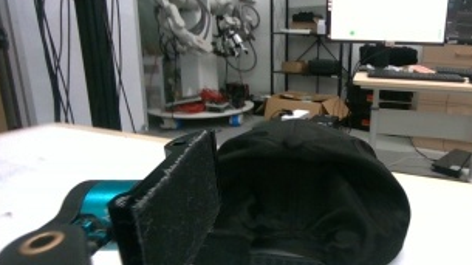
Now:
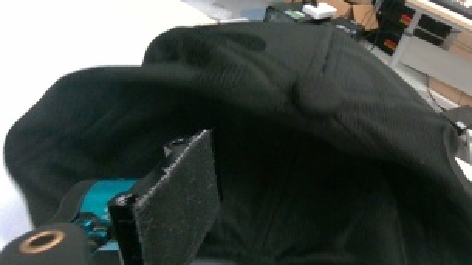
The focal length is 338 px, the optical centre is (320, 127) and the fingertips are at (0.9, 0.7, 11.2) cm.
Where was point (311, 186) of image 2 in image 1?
[308, 187]
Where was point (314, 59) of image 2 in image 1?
[289, 131]
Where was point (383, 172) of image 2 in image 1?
[335, 168]
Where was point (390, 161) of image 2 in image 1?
[335, 160]
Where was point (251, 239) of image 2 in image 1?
[289, 226]
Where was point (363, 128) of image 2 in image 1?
[315, 147]
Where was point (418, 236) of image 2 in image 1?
[366, 195]
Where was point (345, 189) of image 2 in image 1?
[323, 182]
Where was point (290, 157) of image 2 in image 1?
[293, 176]
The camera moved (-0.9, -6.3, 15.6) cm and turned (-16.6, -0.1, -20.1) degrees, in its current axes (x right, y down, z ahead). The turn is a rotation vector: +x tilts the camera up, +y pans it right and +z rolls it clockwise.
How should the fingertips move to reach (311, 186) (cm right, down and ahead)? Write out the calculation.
Match in image 1: (308, 187)
Lens distortion: small
With the camera's turn undone = (308, 187) rotated by (16.6, 0.1, 20.1) degrees = (306, 83)
Parallax in y = 83 - 186 = -103 px
Pixels from centre = 83 - 127 = -44 px
Depth = (focal length * move down - pixels from centre * move ahead) / parallax = (338 * (-6.3) - (-44) * 15.6) / (-103) = (-2129.4 - (-686.4)) / (-103) = -1443 / (-103) = 14.0 cm
Right of the camera = (x - centre x) * depth / focal length = (311 - 320) * 14.0 / 338 = -0.4 cm
Down from the camera = (y - centre y) * depth / focal length = (186 - 127) * 14.0 / 338 = 2.4 cm
From the fingertips = (right, down, depth) - fingertips = (-0.4, 2.4, 14.0) - (0.9, 0.7, 11.2) = (-1.3, 1.7, 2.8) cm
Is that point where the fingertips would close? no
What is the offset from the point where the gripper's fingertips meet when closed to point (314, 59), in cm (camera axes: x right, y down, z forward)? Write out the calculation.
Match in image 1: (289, 131)
Lens distortion: small
With the camera's turn undone = (289, 131) rotated by (16.6, 0.1, 20.1) degrees = (306, 21)
Parallax in y = 21 - 59 = -38 px
Pixels from centre = 21 - 127 = -106 px
Depth = (focal length * move down - pixels from centre * move ahead) / parallax = (338 * (-6.3) - (-106) * 15.6) / (-38) = (-2129.4 - (-1653.6)) / (-38) = -475.8 / (-38) = 12.5 cm
Right of the camera = (x - centre x) * depth / focal length = (314 - 320) * 12.5 / 338 = -0.2 cm
Down from the camera = (y - centre y) * depth / focal length = (59 - 127) * 12.5 / 338 = -2.5 cm
From the fingertips = (right, down, depth) - fingertips = (-0.2, -2.5, 12.5) - (0.9, 0.7, 11.2) = (-1.1, -3.2, 1.3) cm
Is that point where the fingertips would close? no
